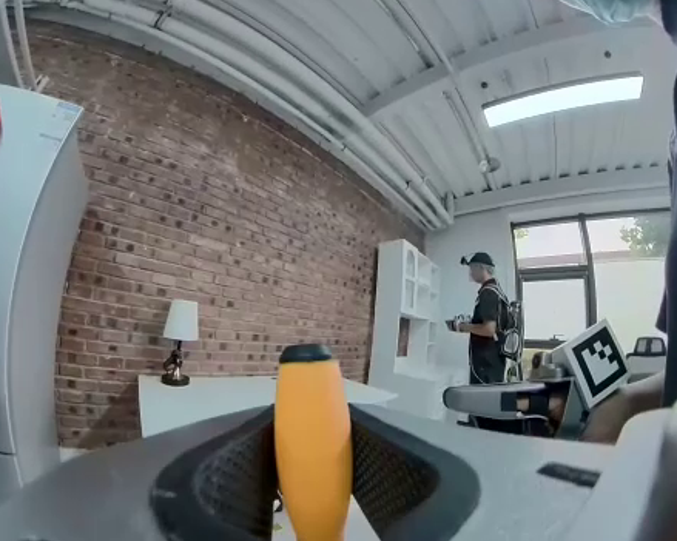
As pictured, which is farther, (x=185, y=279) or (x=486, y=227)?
(x=486, y=227)

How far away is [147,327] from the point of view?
869 mm

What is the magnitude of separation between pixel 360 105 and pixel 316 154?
2.123ft

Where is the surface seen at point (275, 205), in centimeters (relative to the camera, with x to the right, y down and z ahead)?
(-42.1, -44.6, 152.7)

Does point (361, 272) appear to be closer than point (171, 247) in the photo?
No

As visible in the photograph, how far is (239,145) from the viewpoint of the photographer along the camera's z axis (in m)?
1.36

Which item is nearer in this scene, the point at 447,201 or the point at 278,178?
the point at 278,178

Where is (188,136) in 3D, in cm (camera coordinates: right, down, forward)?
(-84.2, -80.4, 110.9)

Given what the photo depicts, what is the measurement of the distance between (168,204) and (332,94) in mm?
1263

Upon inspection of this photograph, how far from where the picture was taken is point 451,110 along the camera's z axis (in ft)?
6.31

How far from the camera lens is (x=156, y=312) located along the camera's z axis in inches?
35.91

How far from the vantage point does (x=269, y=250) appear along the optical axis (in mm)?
1453

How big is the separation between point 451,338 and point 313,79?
3087mm

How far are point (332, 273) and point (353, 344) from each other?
0.67 metres

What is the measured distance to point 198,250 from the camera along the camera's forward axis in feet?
3.63

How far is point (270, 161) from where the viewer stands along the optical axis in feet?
5.05

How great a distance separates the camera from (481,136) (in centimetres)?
213.8

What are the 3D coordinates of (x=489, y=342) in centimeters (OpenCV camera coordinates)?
(116.0, 52.7, 158.6)

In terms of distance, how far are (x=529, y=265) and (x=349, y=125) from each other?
2.90m

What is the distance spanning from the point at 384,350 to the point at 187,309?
163.8 centimetres

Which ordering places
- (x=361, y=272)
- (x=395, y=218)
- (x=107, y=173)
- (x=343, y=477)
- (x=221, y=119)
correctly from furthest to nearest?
1. (x=395, y=218)
2. (x=361, y=272)
3. (x=221, y=119)
4. (x=107, y=173)
5. (x=343, y=477)

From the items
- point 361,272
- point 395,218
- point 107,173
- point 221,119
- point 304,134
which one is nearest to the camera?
point 107,173

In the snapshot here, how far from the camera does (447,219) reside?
3.06 metres
